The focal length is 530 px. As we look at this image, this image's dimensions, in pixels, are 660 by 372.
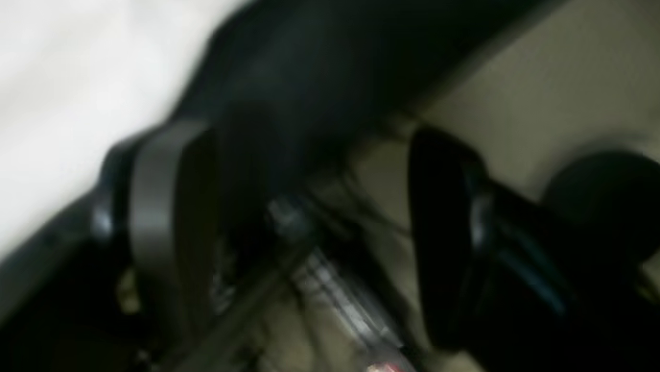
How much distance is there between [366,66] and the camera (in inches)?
5.62

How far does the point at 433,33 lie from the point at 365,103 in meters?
0.025

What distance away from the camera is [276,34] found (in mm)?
147

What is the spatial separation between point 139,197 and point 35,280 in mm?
20

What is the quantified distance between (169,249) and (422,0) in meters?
0.092

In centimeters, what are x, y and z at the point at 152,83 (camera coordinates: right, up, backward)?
(-5.5, 3.2, -16.1)

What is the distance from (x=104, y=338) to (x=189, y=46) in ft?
0.326

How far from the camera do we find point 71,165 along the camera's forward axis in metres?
0.178

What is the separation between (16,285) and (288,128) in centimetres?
9.7

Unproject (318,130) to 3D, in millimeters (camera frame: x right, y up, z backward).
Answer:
(-3, 16, -152)

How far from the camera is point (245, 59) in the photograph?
0.496ft

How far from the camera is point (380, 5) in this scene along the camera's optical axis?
5.40 inches

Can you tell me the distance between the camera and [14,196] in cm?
18.8

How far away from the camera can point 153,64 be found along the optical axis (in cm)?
15.9

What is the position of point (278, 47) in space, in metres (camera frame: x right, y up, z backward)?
(-0.015, 0.038, -0.148)

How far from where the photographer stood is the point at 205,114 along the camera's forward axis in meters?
0.159

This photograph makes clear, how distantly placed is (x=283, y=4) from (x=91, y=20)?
0.218 feet

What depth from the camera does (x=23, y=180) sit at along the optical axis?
185mm
